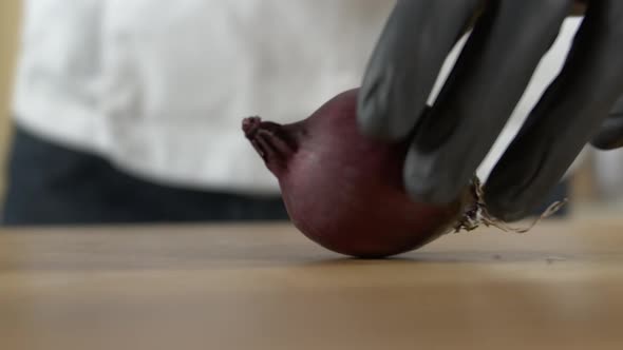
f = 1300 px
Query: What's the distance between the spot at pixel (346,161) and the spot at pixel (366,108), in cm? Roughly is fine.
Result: Close to 5 cm.
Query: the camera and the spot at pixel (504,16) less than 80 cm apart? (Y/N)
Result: Y
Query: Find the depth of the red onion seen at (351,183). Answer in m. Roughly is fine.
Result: I'd estimate 0.46 m.
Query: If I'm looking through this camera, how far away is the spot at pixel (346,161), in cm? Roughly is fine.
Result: It's roughly 47 cm from the lens.
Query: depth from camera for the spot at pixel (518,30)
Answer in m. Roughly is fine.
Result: The spot at pixel (518,30) sits about 0.44 m away.
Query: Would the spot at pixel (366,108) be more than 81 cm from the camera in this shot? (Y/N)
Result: N
